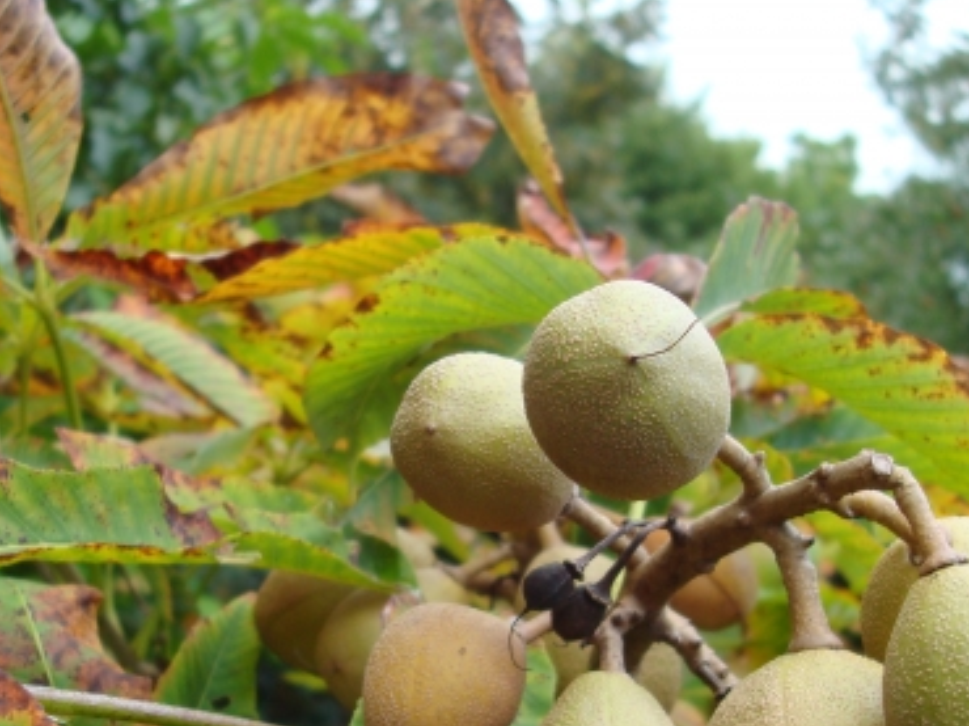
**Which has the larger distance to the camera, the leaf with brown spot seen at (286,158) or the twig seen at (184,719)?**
the leaf with brown spot

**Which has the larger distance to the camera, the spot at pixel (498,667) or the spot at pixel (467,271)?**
the spot at pixel (467,271)

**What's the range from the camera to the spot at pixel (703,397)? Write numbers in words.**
twelve inches

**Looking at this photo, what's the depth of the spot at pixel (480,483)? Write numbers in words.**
thirteen inches

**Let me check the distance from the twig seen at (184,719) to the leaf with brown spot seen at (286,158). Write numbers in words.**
six inches

